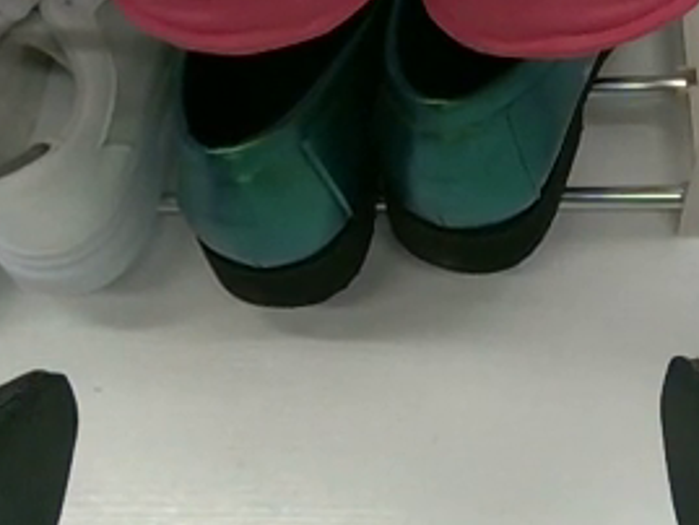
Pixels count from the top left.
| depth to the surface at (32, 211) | 41.8 cm. |
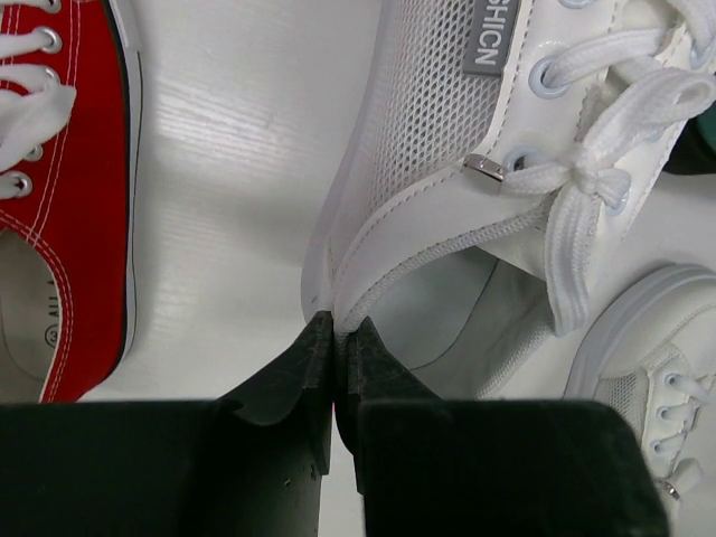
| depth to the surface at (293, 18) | 23.2 cm. |
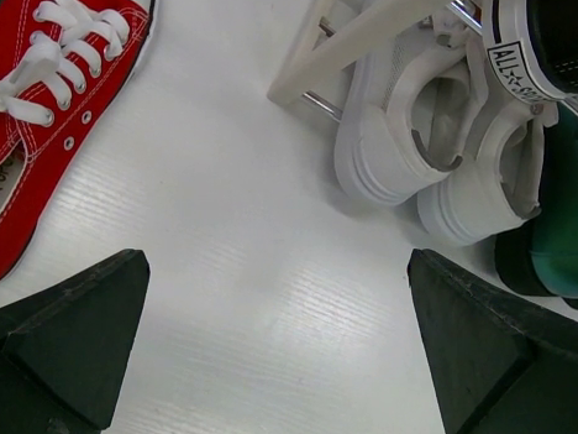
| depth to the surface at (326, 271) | 39.6 cm. |
